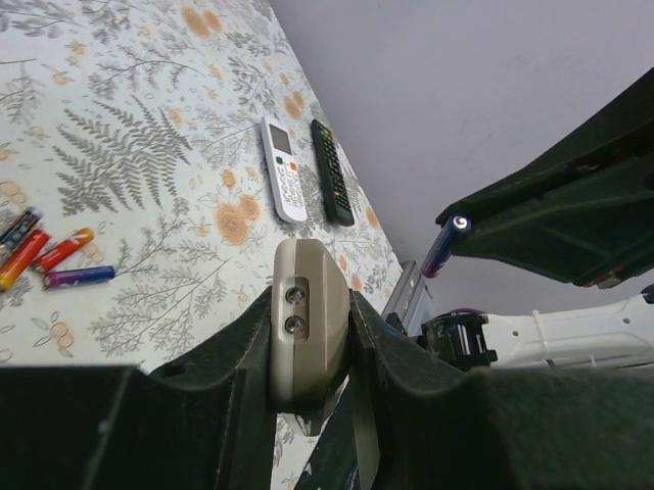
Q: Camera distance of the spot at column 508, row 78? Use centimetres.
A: 63.1
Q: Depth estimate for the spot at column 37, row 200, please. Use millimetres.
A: 264
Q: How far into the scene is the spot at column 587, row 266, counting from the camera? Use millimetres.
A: 193
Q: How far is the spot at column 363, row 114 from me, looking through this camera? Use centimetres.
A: 73.7
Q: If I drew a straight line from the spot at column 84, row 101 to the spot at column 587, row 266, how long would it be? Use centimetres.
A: 36.6
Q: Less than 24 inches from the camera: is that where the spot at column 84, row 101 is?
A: yes
